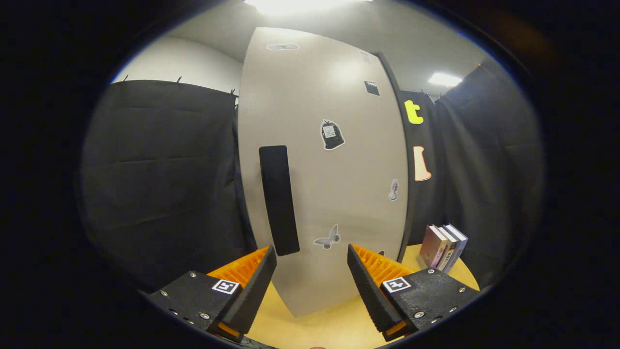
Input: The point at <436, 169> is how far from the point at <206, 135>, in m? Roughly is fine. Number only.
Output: 1.68
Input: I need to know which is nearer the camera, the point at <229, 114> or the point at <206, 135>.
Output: point at <206, 135>
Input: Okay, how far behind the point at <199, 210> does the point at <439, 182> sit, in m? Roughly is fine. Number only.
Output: 0.16
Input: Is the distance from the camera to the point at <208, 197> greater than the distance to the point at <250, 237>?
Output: no
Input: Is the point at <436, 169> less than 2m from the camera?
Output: yes
